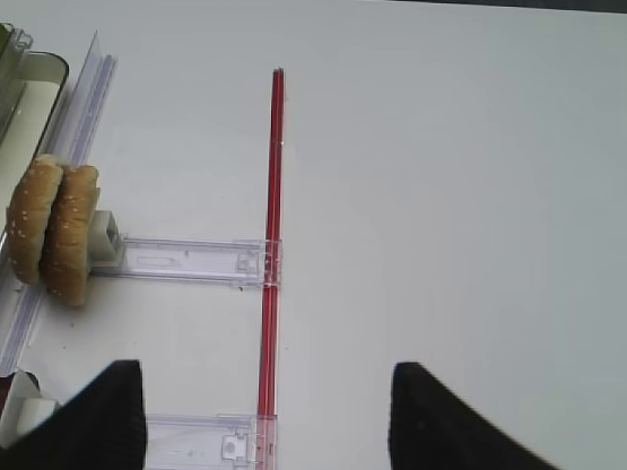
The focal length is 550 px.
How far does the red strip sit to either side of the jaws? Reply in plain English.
That's 2 millimetres right.

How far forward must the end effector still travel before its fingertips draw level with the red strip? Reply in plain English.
Around 226 millimetres forward.

